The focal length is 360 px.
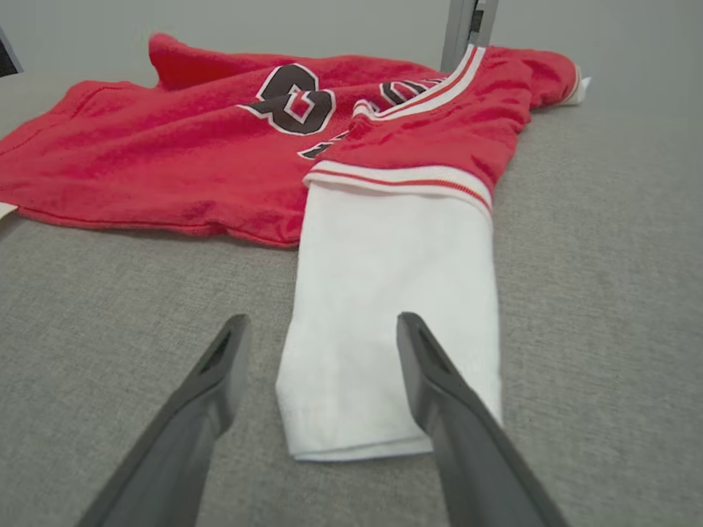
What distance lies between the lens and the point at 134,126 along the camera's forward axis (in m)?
0.245

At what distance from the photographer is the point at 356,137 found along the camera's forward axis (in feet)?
0.730

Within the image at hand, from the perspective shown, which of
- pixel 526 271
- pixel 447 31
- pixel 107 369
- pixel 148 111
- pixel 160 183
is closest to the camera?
pixel 107 369

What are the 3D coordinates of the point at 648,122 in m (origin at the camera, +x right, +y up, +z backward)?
(0.237, 0.112, -0.311)

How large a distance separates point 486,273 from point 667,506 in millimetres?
88

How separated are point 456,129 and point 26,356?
256mm

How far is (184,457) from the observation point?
0.060 metres

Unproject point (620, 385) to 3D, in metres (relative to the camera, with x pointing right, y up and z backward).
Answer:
(0.093, -0.042, -0.129)

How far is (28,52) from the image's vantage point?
2.585 ft

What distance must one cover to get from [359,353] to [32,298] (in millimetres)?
150

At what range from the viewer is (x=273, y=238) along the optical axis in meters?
0.168

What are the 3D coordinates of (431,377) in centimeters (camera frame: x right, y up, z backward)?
(1.8, -2.6, -8.2)

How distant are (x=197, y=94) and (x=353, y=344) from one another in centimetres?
23.8

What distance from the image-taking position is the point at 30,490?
3.90 inches

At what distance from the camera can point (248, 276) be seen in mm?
158

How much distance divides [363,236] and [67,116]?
0.260 meters

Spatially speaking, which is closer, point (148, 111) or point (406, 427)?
point (406, 427)

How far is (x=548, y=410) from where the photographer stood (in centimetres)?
12.2

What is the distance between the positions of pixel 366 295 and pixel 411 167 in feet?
0.233

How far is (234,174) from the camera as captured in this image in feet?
0.692

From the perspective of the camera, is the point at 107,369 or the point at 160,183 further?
the point at 160,183

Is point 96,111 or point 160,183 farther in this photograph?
point 96,111

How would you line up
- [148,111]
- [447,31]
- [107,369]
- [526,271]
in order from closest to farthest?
[107,369]
[526,271]
[148,111]
[447,31]
